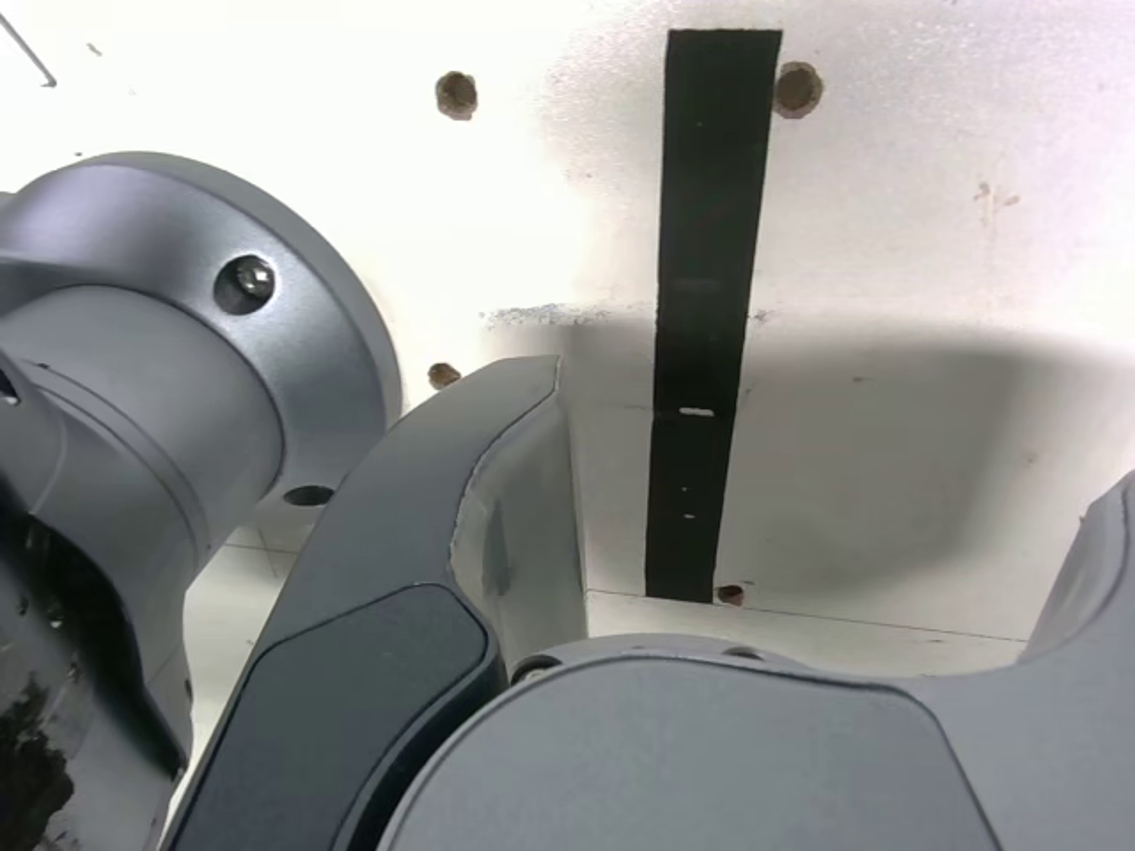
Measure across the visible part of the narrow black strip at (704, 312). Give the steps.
Real size ≈ 1.9 cm
Edge pixels: (658, 307), (744, 318)
Size in the image = √((744 - 658)² + (318 - 307)²) = 87 px
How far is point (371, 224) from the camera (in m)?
0.15
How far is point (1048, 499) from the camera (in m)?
0.17
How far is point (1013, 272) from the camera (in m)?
0.14
